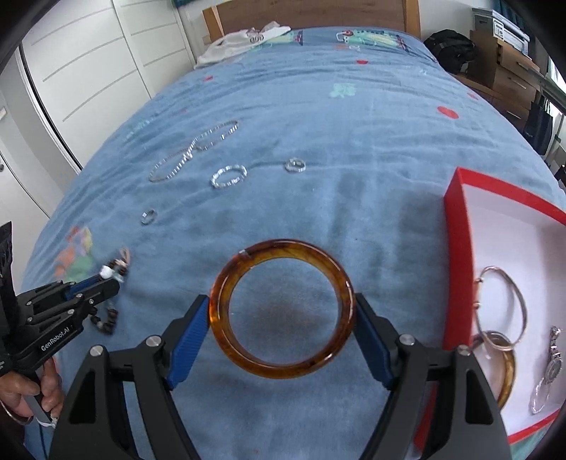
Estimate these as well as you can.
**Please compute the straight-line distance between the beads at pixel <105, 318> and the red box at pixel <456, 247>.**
They're about 31.5 centimeters apart.

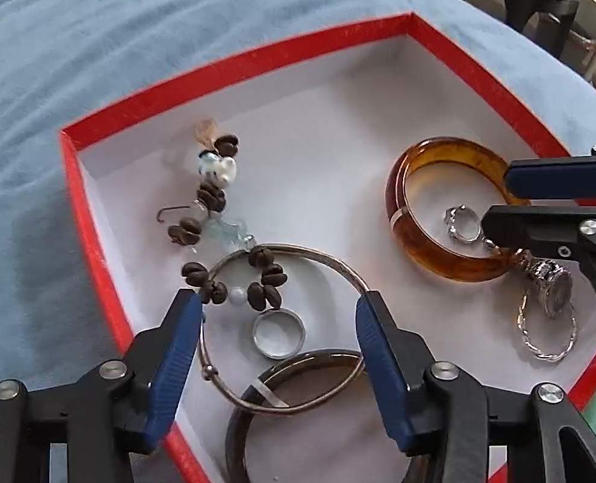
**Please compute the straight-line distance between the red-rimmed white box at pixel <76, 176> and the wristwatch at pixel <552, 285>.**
They're about 21.2 centimeters apart.

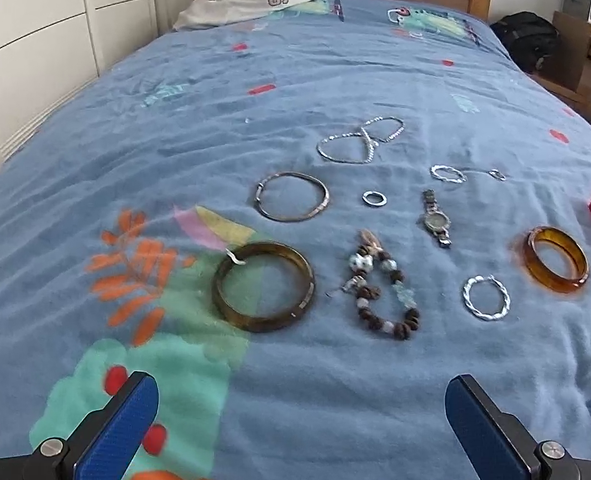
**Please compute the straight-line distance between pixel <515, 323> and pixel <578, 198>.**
They're about 26.5 centimeters apart.

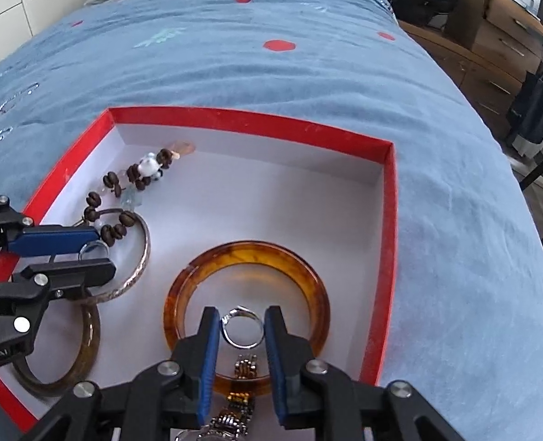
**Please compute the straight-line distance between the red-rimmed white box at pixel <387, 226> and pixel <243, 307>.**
They're about 8.0 centimeters apart.

